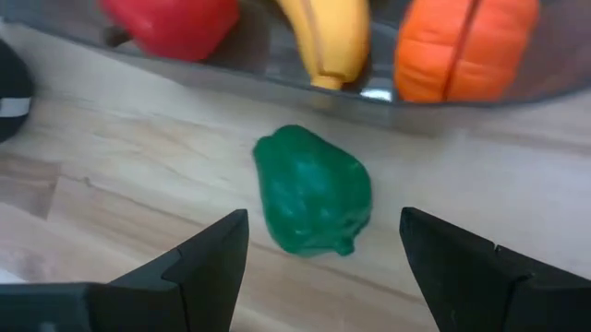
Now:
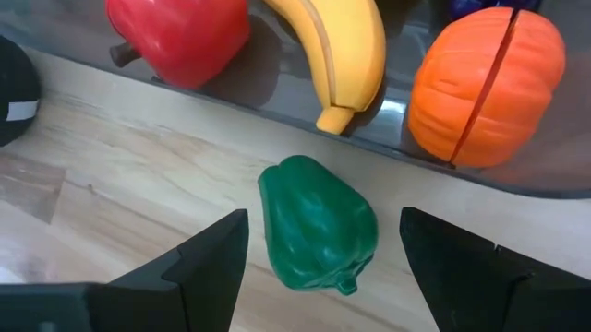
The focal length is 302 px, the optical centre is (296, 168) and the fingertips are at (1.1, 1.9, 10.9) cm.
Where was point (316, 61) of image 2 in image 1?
[302, 31]
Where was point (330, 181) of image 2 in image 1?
[323, 145]
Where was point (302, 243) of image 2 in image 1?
[298, 205]
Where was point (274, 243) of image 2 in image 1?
[272, 204]
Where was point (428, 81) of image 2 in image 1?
[409, 34]
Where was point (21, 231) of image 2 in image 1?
[18, 229]
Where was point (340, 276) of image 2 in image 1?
[337, 235]
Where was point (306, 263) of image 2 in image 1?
[302, 223]
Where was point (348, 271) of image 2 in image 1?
[345, 230]
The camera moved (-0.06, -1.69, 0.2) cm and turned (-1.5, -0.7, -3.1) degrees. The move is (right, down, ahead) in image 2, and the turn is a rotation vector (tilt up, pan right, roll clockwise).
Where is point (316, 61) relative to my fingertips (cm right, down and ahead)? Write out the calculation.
In image 1: (302, 31)
Lens distortion: small
With the camera's turn undone = (302, 31) rotated by (1.5, 0.7, 3.1) degrees = (313, 22)
Shift in y = 22 - 61 = -39 px
Pixels from centre = 22 - 168 = -146 px
Depth = (focal length × move down - pixels from centre × move ahead) / shift = (302 × (-1.69) - (-146) × 0.2) / (-39) = (-510.38 - (-29.2)) / (-39) = -481.18 / (-39) = 12.3 cm
Right of the camera = (x - centre x) × depth / focal length = (316 - 296) × 12.3 / 302 = 0.8 cm
Down from the camera = (y - centre y) × depth / focal length = (61 - 168) × 12.3 / 302 = -4.4 cm
From the fingertips = (right, down, depth) - fingertips = (0.8, -4.4, 12.3) - (1.1, 1.9, 10.9) = (-0.3, -6.3, 1.4) cm
Is that point where the fingertips would close? no
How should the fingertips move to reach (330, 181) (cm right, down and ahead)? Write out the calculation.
In image 1: (323, 145)
Lens distortion: small
With the camera's turn undone = (323, 145) rotated by (1.5, 0.7, 3.1) degrees = (328, 139)
Shift in y = 139 - 181 = -42 px
Pixels from centre = 139 - 168 = -29 px
Depth = (focal length × move down - pixels from centre × move ahead) / shift = (302 × (-1.69) - (-29) × 0.2) / (-42) = (-510.38 - (-5.8)) / (-42) = -504.58 / (-42) = 12.0 cm
Right of the camera = (x - centre x) × depth / focal length = (330 - 296) × 12.0 / 302 = 1.4 cm
Down from the camera = (y - centre y) × depth / focal length = (181 - 168) × 12.0 / 302 = 0.5 cm
From the fingertips = (right, down, depth) - fingertips = (1.4, 0.5, 12.0) - (1.1, 1.9, 10.9) = (0.3, -1.4, 1.1) cm
Is that point where the fingertips would close? maybe
